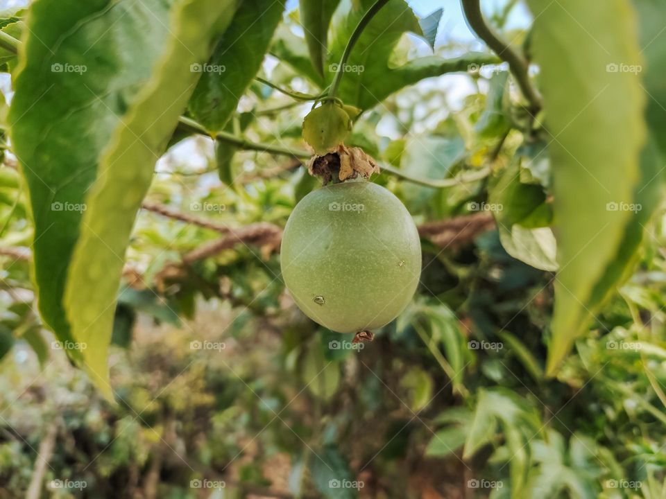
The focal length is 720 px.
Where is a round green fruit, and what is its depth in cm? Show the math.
Pixel: (351, 256)
Opposite edges: (344, 183), (358, 331)
Size in pixels = sqrt((358 - 344)^2 + (331 - 183)^2) = 149 px
Actual size: about 5.1 cm
Depth = focal length * actual size / size in pixels = 720 * 5.1 / 149 = 24.6 cm
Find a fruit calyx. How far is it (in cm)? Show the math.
Pixel: (343, 165)
Opposite edges: (307, 167), (376, 163)
Size in pixels = sqrt((376 - 307)^2 + (167 - 163)^2) = 69 px
Actual size: about 2.6 cm
Depth = focal length * actual size / size in pixels = 720 * 2.6 / 69 = 27.1 cm
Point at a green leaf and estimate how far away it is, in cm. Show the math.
Pixel: (524, 220)
Opposite edges: (504, 171), (543, 269)
Size in pixels = sqrt((543 - 504)^2 + (269 - 171)^2) = 105 px
Actual size: about 4.8 cm
Depth = focal length * actual size / size in pixels = 720 * 4.8 / 105 = 32.9 cm
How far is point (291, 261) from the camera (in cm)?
25.1
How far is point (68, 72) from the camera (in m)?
0.200
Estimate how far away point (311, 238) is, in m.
0.248
